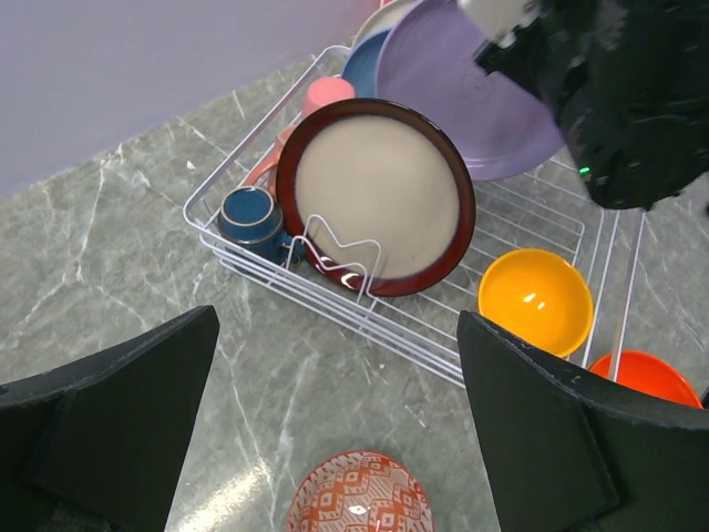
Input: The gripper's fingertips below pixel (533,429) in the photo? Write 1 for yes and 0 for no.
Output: 0.
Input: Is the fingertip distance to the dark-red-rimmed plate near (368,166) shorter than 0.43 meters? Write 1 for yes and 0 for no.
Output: 1
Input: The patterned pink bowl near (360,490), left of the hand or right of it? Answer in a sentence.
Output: It's right for the patterned pink bowl near (360,490).
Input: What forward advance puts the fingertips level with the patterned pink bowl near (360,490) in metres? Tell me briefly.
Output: 0.012 meters along the approach axis.
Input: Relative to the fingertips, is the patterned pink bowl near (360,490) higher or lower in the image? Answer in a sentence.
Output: In the image, the patterned pink bowl near (360,490) appears lower than the fingertips.
